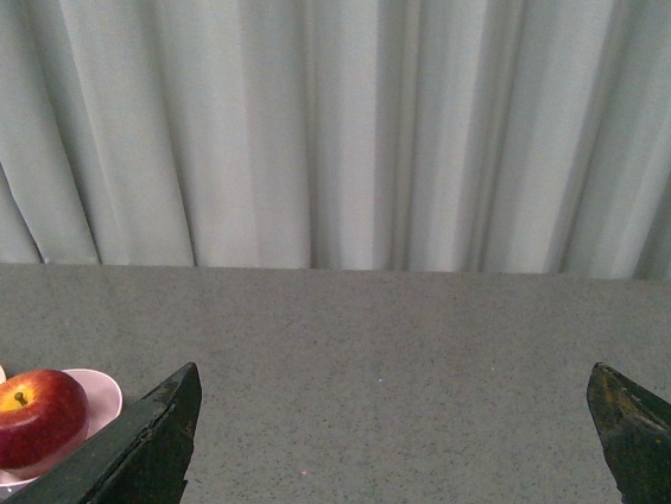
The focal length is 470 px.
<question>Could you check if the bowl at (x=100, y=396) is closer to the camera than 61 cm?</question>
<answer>yes</answer>
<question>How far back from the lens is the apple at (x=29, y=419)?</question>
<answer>36.1 cm</answer>
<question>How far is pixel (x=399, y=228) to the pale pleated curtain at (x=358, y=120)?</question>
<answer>18.0 cm</answer>
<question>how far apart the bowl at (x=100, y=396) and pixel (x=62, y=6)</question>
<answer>41.4 cm</answer>
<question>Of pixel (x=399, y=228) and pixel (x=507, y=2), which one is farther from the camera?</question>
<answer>pixel (x=399, y=228)</answer>
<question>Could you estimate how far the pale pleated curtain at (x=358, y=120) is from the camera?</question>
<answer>60.6 cm</answer>
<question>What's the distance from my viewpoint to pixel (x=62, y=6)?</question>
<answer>52.1 cm</answer>
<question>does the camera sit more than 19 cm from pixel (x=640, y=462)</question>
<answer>no</answer>
